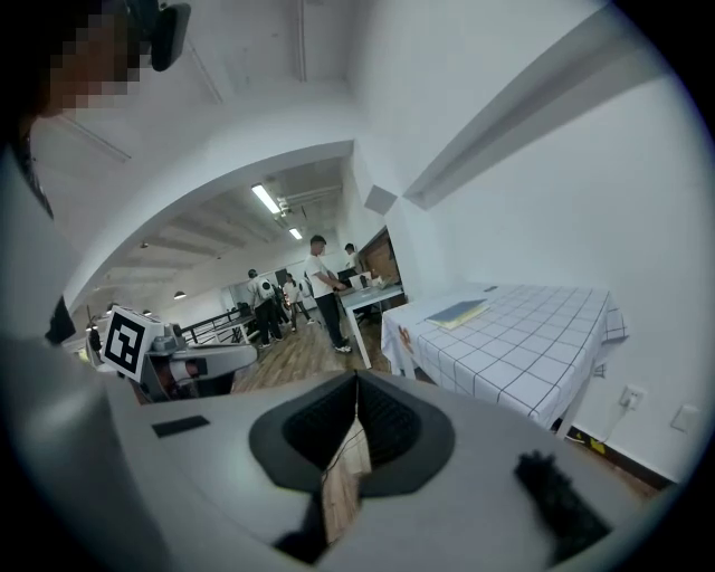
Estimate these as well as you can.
The spot at pixel <274, 146> is how far from the camera (meters)? Just the number.
Answer: 1.10
How far off is the spot at pixel <332, 308> from whoever took this picture (meters)? Just the number.
Answer: 2.42
Next: the spot at pixel <275, 177> or the spot at pixel <404, 244>, which is closer to the camera?
Answer: spot at pixel <404, 244>
Along the viewing direction, how far away is the spot at pixel <476, 317> (meters)? Just the number.
Answer: 0.51
From the camera's point of view, which is nearer: the spot at pixel <507, 363> or the spot at pixel <223, 244>?
Answer: spot at pixel <507, 363>
